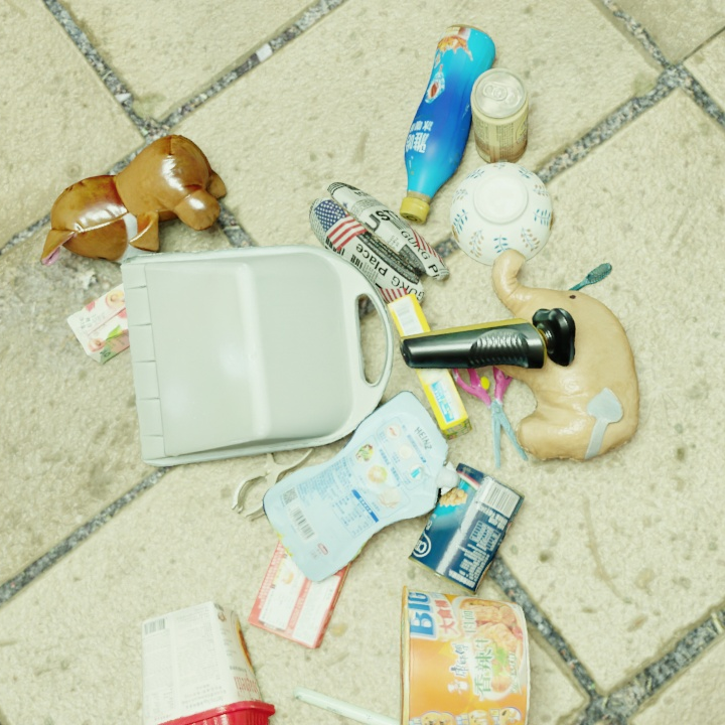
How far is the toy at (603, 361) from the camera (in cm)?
93.5
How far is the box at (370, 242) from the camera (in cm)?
99.2
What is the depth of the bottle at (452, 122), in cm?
100.4
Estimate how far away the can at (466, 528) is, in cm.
90.9
